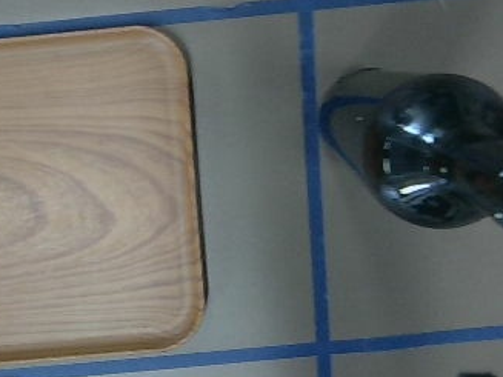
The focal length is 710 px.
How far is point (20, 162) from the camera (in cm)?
48.7
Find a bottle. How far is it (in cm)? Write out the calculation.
Position in the image: (431, 142)
Edge pixels: (445, 227), (460, 75)
Span in the image = √((460 - 445)² + (227 - 75)²) = 153 px
Physical span ≈ 6.9 cm
Depth = focal length × physical span / span in the image = 710 × 6.9 / 153 = 32.0 cm
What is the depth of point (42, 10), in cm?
47.5
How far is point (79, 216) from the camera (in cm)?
49.2
